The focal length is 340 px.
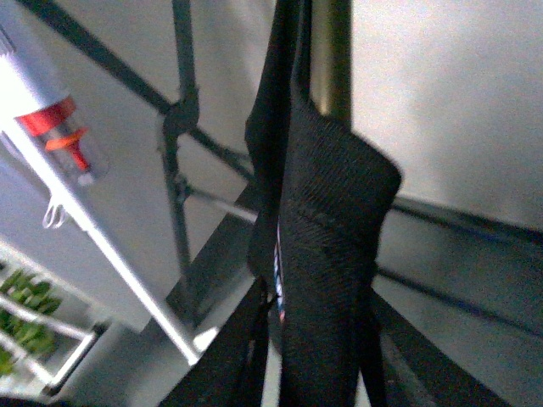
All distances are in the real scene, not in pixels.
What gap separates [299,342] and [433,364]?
1.03 inches

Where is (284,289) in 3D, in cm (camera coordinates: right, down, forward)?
(0.3, 1.8, 7.3)

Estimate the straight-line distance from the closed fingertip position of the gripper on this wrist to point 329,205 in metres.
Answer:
0.040

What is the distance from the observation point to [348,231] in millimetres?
68

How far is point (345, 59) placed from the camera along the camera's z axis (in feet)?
0.281

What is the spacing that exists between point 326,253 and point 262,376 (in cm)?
3.7

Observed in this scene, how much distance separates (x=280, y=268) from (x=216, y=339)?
0.022m

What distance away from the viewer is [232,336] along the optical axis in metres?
0.070

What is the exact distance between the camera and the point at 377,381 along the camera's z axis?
73 millimetres

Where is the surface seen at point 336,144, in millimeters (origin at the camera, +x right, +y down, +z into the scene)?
(13, -13, 68)

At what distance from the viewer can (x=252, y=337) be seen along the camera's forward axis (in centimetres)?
7.0

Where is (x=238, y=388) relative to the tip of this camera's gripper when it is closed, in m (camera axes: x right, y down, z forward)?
(-0.014, 0.011, -0.039)

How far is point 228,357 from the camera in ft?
0.215

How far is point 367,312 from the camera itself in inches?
2.97

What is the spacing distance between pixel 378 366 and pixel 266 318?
0.029 meters

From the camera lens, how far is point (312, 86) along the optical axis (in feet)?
0.267

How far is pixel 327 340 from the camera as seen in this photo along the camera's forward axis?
7.0 centimetres

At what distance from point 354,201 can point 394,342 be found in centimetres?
2.9

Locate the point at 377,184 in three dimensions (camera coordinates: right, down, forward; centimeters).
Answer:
(2.1, -0.5, 6.7)

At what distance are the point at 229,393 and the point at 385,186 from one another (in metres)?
0.048
